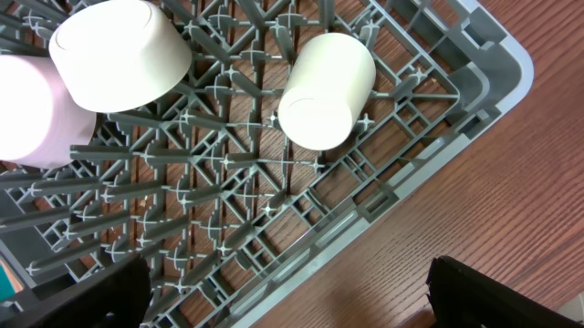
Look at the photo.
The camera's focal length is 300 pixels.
In the left-right direction, the grey rack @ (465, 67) is displaced from the claw by 15.3cm right.
Pointing the TCP at the grey rack means moving it in the image up.
The gripper is lined up with the cup @ (329, 86) once it moves 2.8cm right and 3.4cm up.
